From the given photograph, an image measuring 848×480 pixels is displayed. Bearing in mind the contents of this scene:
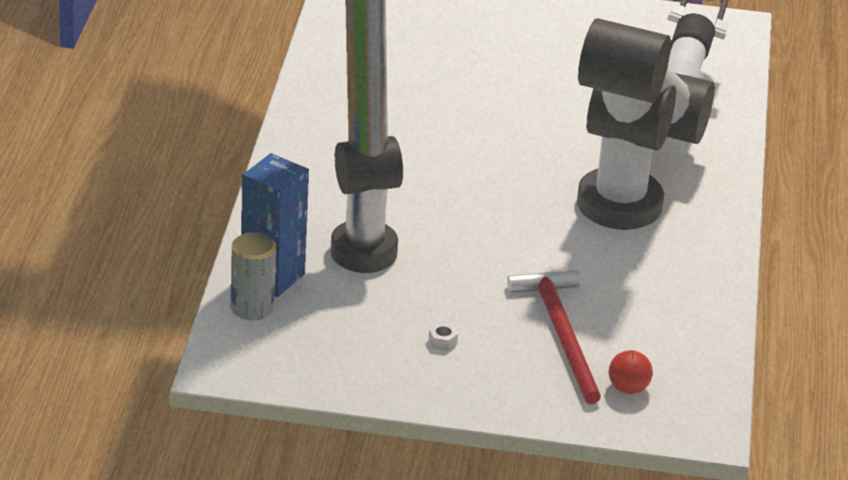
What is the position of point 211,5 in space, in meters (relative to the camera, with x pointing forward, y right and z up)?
(6.363, -0.526, 0.581)

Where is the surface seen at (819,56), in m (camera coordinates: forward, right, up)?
(6.333, 0.975, 0.452)

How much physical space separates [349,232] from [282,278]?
0.455ft

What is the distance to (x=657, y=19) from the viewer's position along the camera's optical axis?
465.8 centimetres

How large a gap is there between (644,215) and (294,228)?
59.2cm

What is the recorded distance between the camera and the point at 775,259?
5627mm

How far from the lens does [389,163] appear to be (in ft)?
12.763

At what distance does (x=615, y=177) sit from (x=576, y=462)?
3.560ft

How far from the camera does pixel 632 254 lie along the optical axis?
13.329 feet

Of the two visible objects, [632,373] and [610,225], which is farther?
[610,225]

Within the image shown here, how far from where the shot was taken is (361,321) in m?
3.882

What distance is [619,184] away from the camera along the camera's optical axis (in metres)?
4.097

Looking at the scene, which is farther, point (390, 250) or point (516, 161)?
point (516, 161)

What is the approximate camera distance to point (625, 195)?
4.107 m

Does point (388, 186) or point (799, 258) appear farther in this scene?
point (799, 258)

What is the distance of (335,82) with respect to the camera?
174.11 inches

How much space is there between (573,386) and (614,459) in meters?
0.152
